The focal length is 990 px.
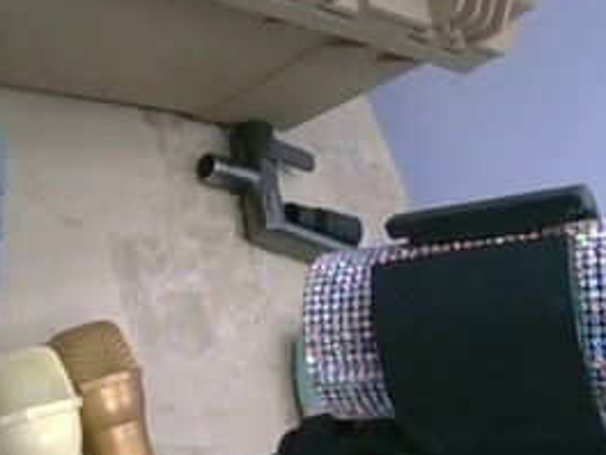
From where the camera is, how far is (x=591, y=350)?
0.193 metres

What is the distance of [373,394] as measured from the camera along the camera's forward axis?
21.1 centimetres

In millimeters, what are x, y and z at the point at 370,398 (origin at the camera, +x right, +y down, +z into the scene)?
(14, 37, 212)

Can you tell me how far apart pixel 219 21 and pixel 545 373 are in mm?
390

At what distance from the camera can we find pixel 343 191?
2.703 feet

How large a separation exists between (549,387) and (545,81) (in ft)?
2.319

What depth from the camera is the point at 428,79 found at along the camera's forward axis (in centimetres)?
91.8

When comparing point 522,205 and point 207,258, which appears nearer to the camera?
point 522,205

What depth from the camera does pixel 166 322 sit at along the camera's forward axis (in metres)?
0.599

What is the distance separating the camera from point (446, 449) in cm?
21.6

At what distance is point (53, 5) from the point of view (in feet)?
1.561

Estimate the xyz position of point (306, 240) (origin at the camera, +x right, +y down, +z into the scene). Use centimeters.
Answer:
(0.0, 1.0, 71.5)

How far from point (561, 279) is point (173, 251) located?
45.8 centimetres

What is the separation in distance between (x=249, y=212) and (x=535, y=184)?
0.980 feet

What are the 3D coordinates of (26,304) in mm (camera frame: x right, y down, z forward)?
(-149, 41, 516)

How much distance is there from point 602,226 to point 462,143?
0.718m

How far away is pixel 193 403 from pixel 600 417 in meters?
0.420

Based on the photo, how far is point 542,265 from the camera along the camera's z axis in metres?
0.192

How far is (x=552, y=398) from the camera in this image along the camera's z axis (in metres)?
0.196
